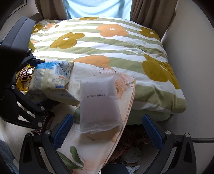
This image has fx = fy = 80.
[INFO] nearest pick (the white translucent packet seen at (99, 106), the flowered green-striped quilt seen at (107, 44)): The white translucent packet.
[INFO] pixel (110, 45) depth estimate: 19 in.
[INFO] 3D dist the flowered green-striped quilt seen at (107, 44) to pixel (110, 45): 1 in.
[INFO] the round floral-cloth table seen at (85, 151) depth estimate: 4 in.
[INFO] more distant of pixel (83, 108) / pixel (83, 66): Pixel (83, 66).
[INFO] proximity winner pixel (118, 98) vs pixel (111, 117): Pixel (111, 117).
